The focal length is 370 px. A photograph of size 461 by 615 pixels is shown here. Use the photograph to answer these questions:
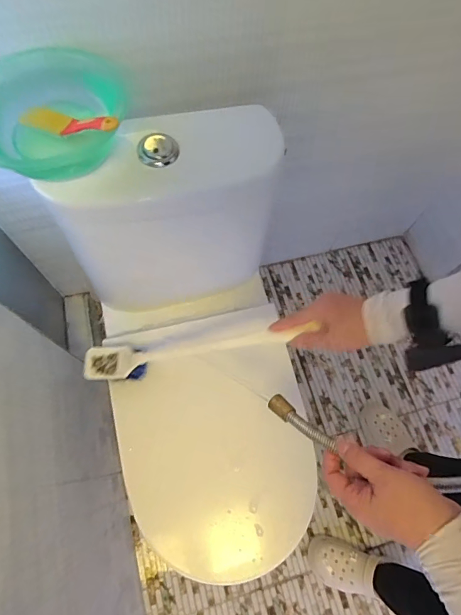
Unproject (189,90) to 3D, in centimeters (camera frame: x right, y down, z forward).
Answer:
(-6.6, -35.0, 60.6)

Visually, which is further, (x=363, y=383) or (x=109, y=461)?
(x=363, y=383)

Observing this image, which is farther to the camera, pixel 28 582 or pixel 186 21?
pixel 186 21

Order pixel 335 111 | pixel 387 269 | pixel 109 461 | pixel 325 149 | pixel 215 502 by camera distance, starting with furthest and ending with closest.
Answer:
pixel 387 269, pixel 109 461, pixel 325 149, pixel 335 111, pixel 215 502

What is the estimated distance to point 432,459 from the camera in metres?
0.926

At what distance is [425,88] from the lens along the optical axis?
0.746m

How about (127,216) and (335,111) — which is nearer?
(127,216)

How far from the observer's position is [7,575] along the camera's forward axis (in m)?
0.419

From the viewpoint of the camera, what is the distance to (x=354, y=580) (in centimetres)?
90.8

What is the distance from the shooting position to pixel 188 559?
0.601 m

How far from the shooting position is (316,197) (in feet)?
3.325

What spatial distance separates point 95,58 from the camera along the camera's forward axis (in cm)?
51.1

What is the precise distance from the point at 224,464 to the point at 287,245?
73.7 cm

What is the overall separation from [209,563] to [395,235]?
115.9 centimetres

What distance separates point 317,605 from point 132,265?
0.948m

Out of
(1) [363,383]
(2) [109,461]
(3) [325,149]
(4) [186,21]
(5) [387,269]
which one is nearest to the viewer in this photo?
(4) [186,21]

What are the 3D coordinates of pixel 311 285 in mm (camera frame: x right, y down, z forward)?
(274, -76, 1271)

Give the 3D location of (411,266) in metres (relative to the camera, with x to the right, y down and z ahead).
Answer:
(0.635, -0.142, 1.313)

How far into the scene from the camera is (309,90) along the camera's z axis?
0.668 m

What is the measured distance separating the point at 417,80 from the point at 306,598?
1.201 metres

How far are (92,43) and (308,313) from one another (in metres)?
0.467

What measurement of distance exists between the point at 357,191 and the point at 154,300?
0.660m

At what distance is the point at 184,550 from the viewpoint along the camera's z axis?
23.90 inches
